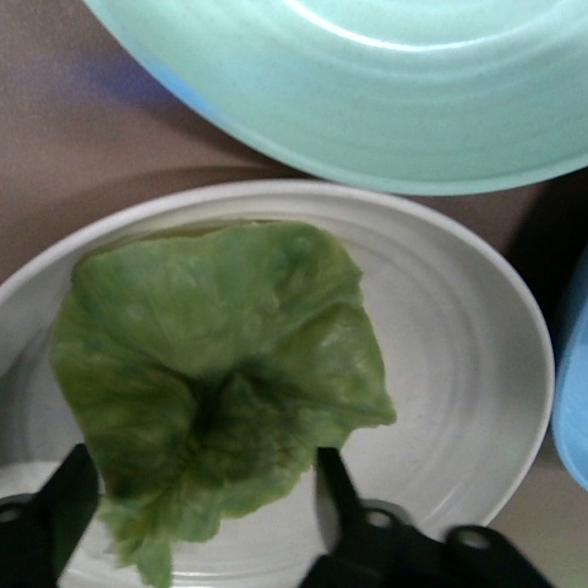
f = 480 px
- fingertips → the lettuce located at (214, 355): 0.05 meters.
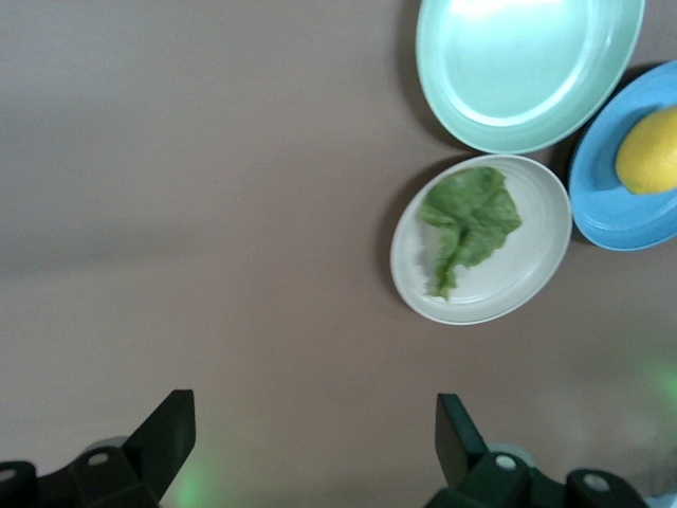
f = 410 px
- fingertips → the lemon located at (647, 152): 0.40 meters.
